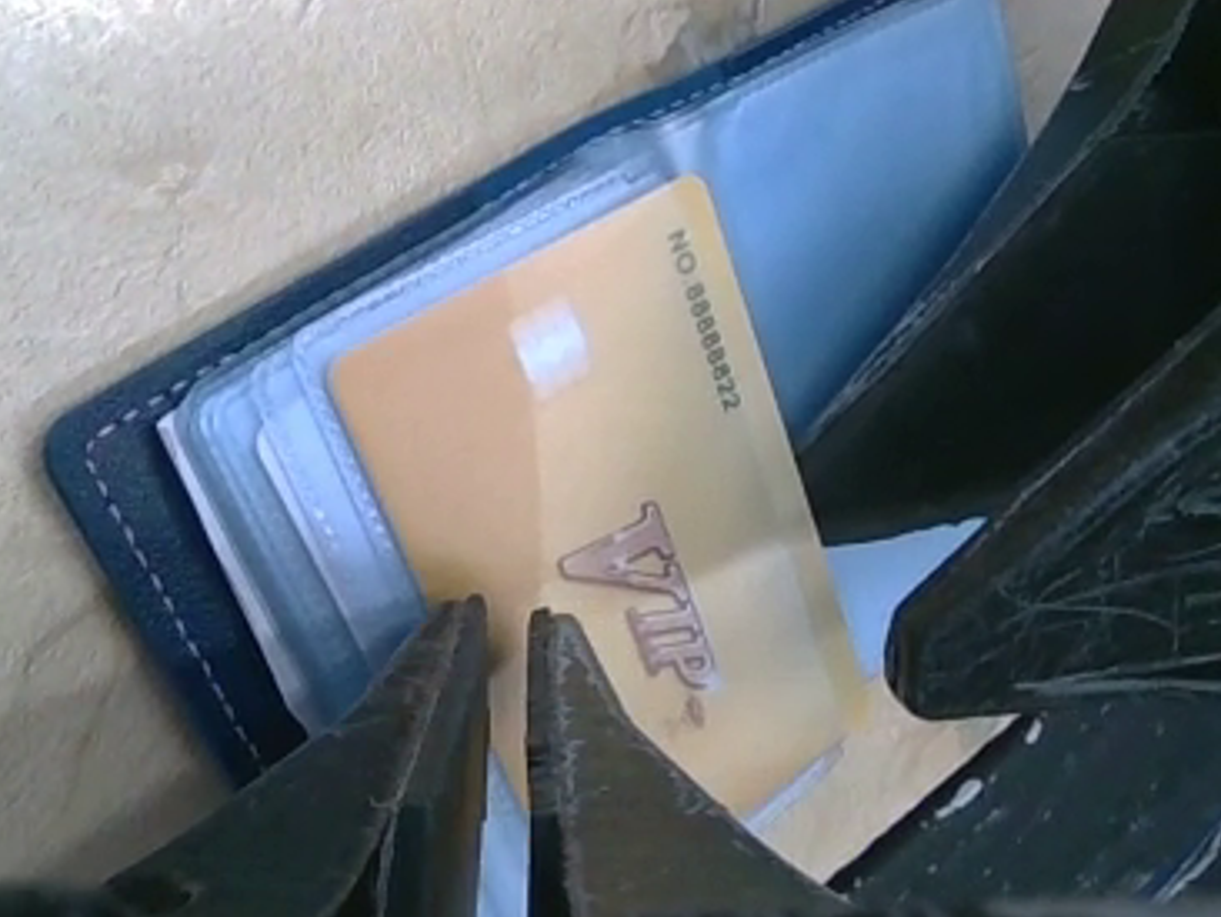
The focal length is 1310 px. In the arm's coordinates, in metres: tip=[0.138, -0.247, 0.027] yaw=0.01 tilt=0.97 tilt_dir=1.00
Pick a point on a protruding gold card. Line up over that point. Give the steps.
Protruding gold card: at (588, 511)
Spot straight below the gripper: (424, 609)
Error right in the picture ~ 0.014 m
Error up in the picture ~ 0.013 m
Picture right, in the arm's axes = (cos(yaw), sin(yaw)) = (cos(0.01), sin(0.01)) = (1.000, 0.010)
Picture up, in the arm's axes = (-sin(yaw), cos(yaw)) = (-0.010, 1.000)
Move = error right * picture right + error up * picture up = 0.014 * (1.000, 0.010) + 0.013 * (-0.010, 1.000) = (0.014, 0.013) m
Goal = tip + move = (0.138, -0.247) + (0.014, 0.013) = (0.152, -0.234) m
Length of the move = sqrt(0.014**2 + 0.013**2) = 0.019 m
Lined up to begin with (within 0.02 m)? 0.019 < 0.02, so yes
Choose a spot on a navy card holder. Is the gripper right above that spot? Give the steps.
Navy card holder: at (151, 485)
Spot straight below the gripper: (424, 609)
Error right in the picture ~ -0.035 m
Error up in the picture ~ 0.019 m
Picture right, in the arm's axes = (cos(yaw), sin(yaw)) = (cos(0.01), sin(0.01)) = (1.000, 0.010)
Picture up, in the arm's axes = (-sin(yaw), cos(yaw)) = (-0.010, 1.000)
Move = error right * picture right + error up * picture up = -0.035 * (1.000, 0.010) + 0.019 * (-0.010, 1.000) = (-0.035, 0.019) m
Goal = tip + move = (0.138, -0.247) + (-0.035, 0.019) = (0.103, -0.228) m
Length of the move = sqrt((-0.035)**2 + 0.019**2) = 0.040 m
Lined up (within 0.02 m)? 0.040 >= 0.02, so no
